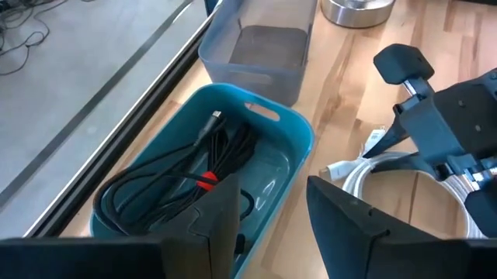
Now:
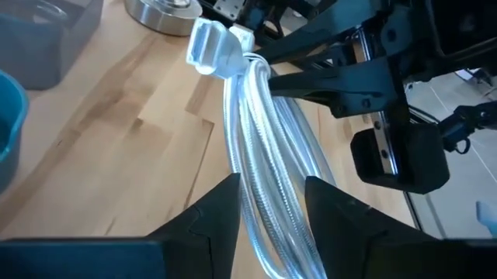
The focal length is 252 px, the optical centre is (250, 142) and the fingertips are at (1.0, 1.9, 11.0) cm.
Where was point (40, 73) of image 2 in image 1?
[290, 97]
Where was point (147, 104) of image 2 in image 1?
[361, 104]
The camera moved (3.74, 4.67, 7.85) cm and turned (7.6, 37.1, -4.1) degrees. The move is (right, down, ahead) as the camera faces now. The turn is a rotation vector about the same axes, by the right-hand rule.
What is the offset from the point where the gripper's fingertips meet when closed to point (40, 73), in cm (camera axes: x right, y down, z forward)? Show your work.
Same point in image 1: (290, 97)
Lens distortion: small
Without the rotation = (290, 97) rotated by (-7.6, -37.1, 4.1) degrees = (119, 126)
Shift in x = 119 - 40 = 79 px
Pixels from centre = 119 - 250 = -131 px
Depth = (focal length * move right - pixels from centre * move ahead) / shift = (252 * 3.74 - (-131) * 7.85) / 79 = (942.48 - (-1028.35)) / 79 = 1970.83 / 79 = 24.9 cm
Right of the camera: about -21.0 cm
Down from the camera: about -7.0 cm
From the fingertips = (right, down, depth) - fingertips = (-21.0, -7.0, 24.9) - (1.0, 1.9, 11.0) = (-22.0, -8.9, 13.9) cm
Would the fingertips close on that exact spot? no
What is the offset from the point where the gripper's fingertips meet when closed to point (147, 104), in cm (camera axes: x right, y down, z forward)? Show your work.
Same point in image 1: (361, 104)
Lens distortion: small
Without the rotation = (361, 104) rotated by (-7.6, -37.1, 4.1) degrees = (191, 142)
Shift in x = 191 - 147 = 44 px
Pixels from centre = 191 - 250 = -59 px
Depth = (focal length * move right - pixels from centre * move ahead) / shift = (252 * 3.74 - (-59) * 7.85) / 44 = (942.48 - (-463.15)) / 44 = 1405.63 / 44 = 31.9 cm
Right of the camera = (x - centre x) * depth / focal length = (147 - 250) * 31.9 / 252 = -13.0 cm
Down from the camera = (y - centre y) * depth / focal length = (104 - 142) * 31.9 / 252 = -4.8 cm
From the fingertips = (right, down, depth) - fingertips = (-13.0, -4.8, 31.9) - (1.0, 1.9, 11.0) = (-14.0, -6.7, 20.9) cm
Would the fingertips close on that exact spot? no
